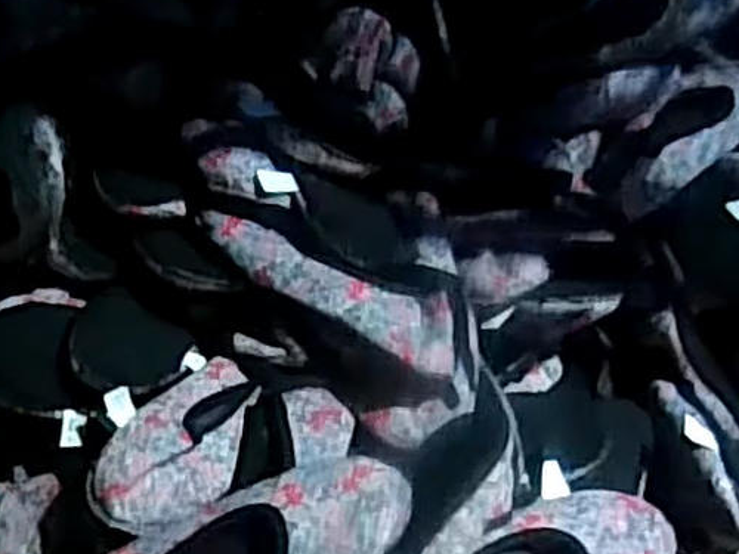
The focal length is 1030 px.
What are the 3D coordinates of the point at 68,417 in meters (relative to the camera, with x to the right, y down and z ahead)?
(-0.250, 0.117, 0.831)

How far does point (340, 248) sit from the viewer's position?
80.8cm

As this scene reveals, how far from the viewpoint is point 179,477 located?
2.490 feet

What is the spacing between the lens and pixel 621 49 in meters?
1.03

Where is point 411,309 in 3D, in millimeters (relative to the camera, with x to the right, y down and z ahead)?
(30, 26, 789)

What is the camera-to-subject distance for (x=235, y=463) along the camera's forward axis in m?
0.79

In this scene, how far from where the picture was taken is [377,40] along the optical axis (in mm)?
932

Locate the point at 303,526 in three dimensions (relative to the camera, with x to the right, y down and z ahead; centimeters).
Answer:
(-4.6, 16.8, 68.6)

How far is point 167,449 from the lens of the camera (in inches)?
29.97

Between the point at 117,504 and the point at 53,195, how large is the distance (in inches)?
10.66

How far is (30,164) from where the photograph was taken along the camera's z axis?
841 millimetres

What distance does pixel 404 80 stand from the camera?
38.90 inches

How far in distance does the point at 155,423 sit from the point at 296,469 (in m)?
0.12

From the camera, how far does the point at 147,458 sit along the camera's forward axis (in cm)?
75.2
